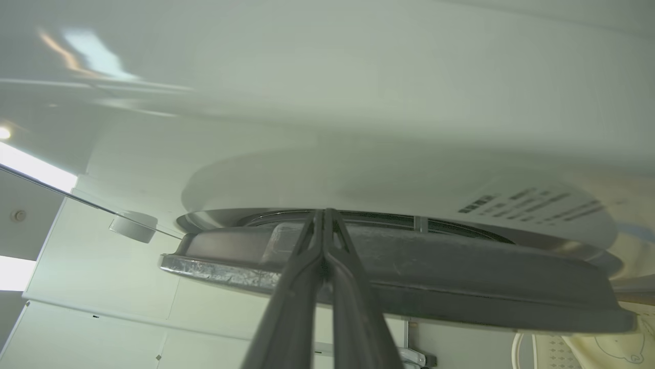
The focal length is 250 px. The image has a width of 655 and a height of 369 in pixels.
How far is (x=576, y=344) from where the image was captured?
1.224 feet

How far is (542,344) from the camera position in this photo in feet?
1.348
